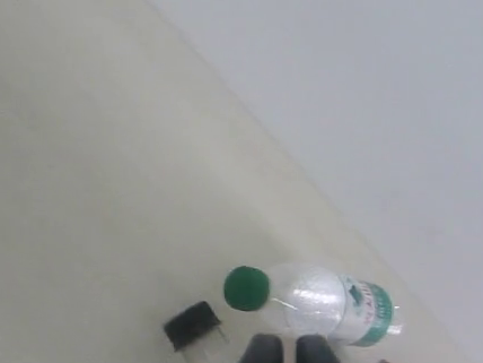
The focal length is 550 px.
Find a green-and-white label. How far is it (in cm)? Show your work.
Location: (366, 321)
Opposite edges: (358, 345), (369, 283)
Apparent size = sqrt((369 - 358)^2 + (345 - 283)^2) = 63 px
Physical size ≈ 4.8 cm
Depth = focal length * physical size / apparent size = 550 * 4.8 / 63 = 41.9 cm
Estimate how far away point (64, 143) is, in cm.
36.1
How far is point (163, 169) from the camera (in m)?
0.430
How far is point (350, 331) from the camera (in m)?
0.403
